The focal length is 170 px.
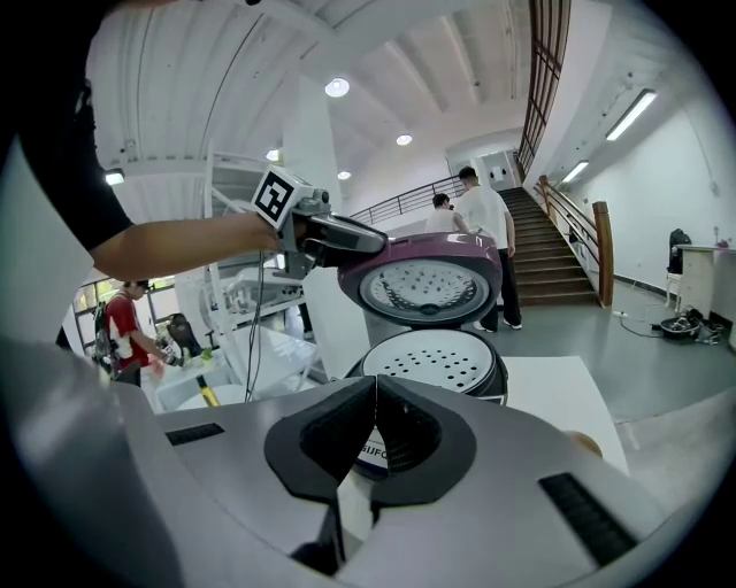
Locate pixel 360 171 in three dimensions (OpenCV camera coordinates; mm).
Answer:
(-686, -5131, 6472)

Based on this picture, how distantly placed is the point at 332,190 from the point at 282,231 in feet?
2.95

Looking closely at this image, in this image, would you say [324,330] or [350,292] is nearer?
[350,292]

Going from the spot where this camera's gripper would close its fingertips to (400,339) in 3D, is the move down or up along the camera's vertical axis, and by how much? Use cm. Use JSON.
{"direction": "down", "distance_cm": 5.8}

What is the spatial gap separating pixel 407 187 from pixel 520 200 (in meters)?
4.08

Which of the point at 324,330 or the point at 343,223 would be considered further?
the point at 324,330

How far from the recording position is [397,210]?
21.730ft

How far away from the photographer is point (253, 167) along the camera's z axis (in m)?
0.77

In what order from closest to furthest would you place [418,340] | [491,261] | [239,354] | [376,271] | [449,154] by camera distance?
[491,261]
[376,271]
[418,340]
[239,354]
[449,154]

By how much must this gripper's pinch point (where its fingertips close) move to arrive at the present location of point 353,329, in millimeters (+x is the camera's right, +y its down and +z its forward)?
(-131, 167, 917)

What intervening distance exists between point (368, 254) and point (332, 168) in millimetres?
1017

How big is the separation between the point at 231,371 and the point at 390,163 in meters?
7.82

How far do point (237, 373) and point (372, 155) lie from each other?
8.11 metres

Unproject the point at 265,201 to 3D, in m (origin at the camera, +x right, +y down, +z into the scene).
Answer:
(-0.147, -0.120, 0.190)

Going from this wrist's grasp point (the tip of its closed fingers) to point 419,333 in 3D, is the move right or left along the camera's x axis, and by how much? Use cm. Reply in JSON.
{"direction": "right", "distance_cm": 10.9}

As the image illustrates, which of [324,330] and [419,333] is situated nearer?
[419,333]

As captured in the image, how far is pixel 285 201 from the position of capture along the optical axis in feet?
0.61

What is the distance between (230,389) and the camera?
26.94 inches

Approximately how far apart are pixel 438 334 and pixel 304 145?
1.17 meters

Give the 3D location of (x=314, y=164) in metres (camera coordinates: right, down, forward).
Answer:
(-0.353, -0.728, 0.825)

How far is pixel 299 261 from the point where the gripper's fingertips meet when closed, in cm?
20.2

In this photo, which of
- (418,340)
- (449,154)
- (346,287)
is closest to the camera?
(346,287)

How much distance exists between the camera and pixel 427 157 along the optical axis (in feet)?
18.07

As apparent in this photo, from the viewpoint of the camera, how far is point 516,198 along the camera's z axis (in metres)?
3.73

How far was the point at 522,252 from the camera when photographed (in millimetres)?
2574

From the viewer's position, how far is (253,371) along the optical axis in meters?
0.96

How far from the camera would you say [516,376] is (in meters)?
0.39
